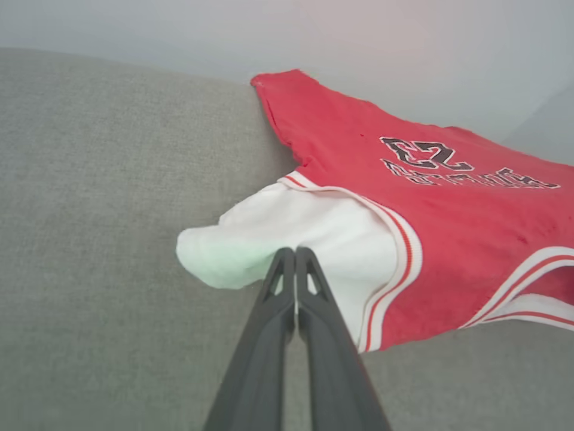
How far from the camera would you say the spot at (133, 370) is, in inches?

6.9

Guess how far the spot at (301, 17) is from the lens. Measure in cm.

43.3

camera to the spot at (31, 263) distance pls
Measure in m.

0.192

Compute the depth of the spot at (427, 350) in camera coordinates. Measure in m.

0.227

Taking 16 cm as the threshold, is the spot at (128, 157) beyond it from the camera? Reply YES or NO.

YES.

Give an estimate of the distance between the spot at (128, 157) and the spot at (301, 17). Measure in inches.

13.3

